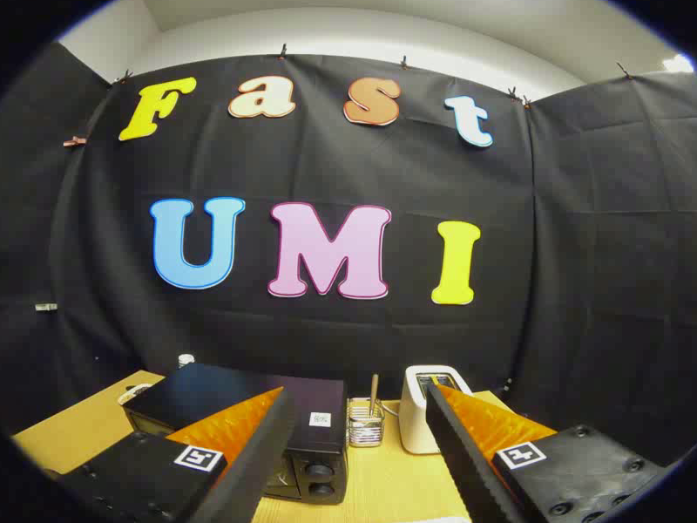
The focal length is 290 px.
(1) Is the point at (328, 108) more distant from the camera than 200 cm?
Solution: no
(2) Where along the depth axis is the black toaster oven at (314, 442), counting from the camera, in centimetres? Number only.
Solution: 28.1
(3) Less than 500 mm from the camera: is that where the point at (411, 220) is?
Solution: no
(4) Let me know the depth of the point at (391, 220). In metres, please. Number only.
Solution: 0.900
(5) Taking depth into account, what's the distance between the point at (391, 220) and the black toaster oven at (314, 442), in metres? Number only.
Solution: 0.759
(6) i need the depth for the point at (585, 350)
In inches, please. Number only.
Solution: 27.2
